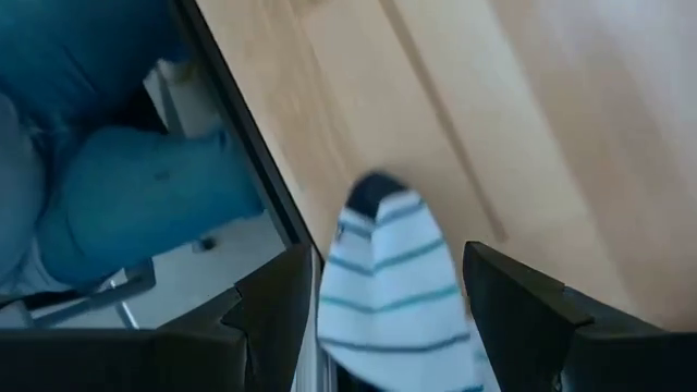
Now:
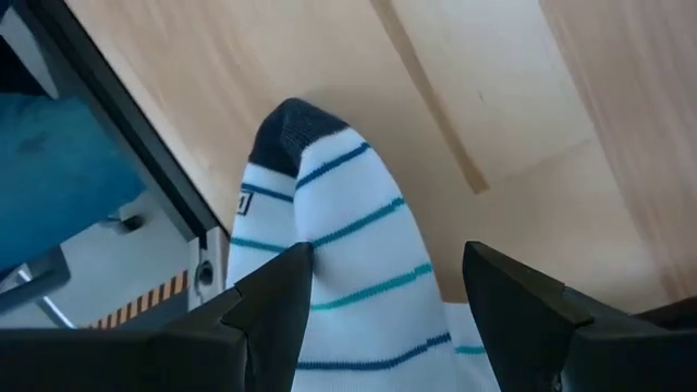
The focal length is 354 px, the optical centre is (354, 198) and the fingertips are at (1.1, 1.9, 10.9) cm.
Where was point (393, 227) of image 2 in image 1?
[436, 257]
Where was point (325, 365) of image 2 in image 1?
[383, 350]
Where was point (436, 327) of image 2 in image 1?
[459, 328]
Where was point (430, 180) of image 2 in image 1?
[466, 229]
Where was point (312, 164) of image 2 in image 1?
[385, 212]
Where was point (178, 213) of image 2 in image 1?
[286, 230]
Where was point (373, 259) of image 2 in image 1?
[421, 277]
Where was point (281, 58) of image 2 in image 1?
[371, 139]
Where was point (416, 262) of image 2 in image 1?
[447, 283]
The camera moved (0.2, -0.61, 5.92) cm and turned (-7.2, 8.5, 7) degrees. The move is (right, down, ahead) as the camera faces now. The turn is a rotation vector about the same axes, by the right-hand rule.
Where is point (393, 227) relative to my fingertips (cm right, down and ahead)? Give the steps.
Same point in image 1: (436, 257)
Lens distortion: small
With the camera's turn undone = (436, 257) rotated by (7.2, -8.5, -7) degrees = (385, 204)
Shift in y = 204 - 227 = -23 px
Pixels from centre = 204 - 198 = 6 px
Depth = (focal length * move down - pixels from centre * move ahead) / shift = (354 * (-0.61) - 6 * 5.92) / (-23) = (-215.94 - 35.52) / (-23) = -251.46 / (-23) = 10.9 cm
Right of the camera = (x - centre x) * depth / focal length = (393 - 354) * 10.9 / 354 = 1.2 cm
Down from the camera = (y - centre y) * depth / focal length = (227 - 198) * 10.9 / 354 = 0.9 cm
Offset = (right, down, depth) - fingertips = (1.2, 0.9, 10.9) - (1.1, 1.9, 10.9) = (0.1, -1.0, 0.0) cm
Would the fingertips close on that exact spot? yes
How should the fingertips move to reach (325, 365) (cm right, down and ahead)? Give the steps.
Same point in image 1: (383, 350)
Lens distortion: small
With the camera's turn undone = (383, 350) rotated by (7.2, -8.5, -7) degrees = (345, 298)
Shift in y = 298 - 365 = -67 px
Pixels from centre = 298 - 198 = 100 px
Depth = (focal length * move down - pixels from centre * move ahead) / shift = (354 * (-0.61) - 100 * 5.92) / (-67) = (-215.94 - 592) / (-67) = -807.94 / (-67) = 12.1 cm
Right of the camera = (x - centre x) * depth / focal length = (325 - 354) * 12.1 / 354 = -1.0 cm
Down from the camera = (y - centre y) * depth / focal length = (365 - 198) * 12.1 / 354 = 5.7 cm
Offset = (right, down, depth) - fingertips = (-1.0, 5.7, 12.1) - (1.1, 1.9, 10.9) = (-2.1, 3.8, 1.2) cm
Would the fingertips close on that exact spot? no
